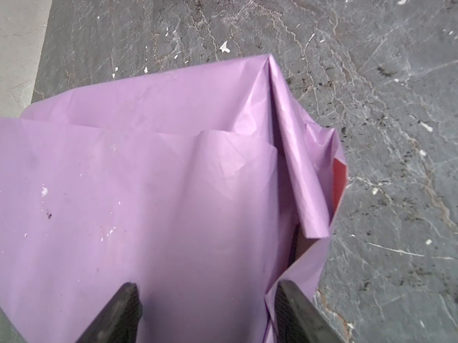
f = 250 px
To line the hand up with the lilac paper @ (145,193), how far left or right, and how far up or down? Roughly is fine. Answer in a sentence.
=> Slide 2 centimeters left and 3 centimeters up.
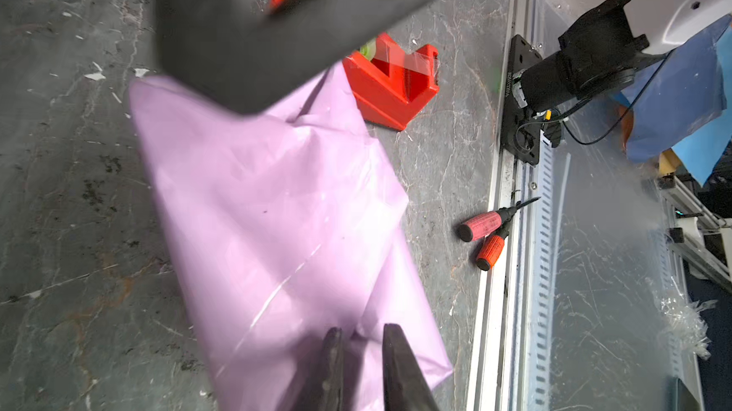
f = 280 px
To line the hand up with the red tape dispenser @ (391,87), how far left or right, and how far up or down? Roughly is fine. Answer in a sentence.
=> Slide 3 centimeters right and 5 centimeters up.
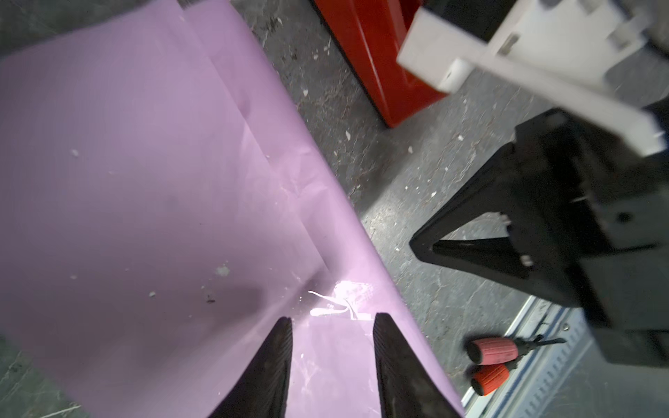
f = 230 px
To line the hand up with the red tape dispenser @ (380,54), how far left or right, and how far up or down? Roughly is fine. Answer in a sentence.
=> Slide 3 centimeters right and 10 centimeters up.
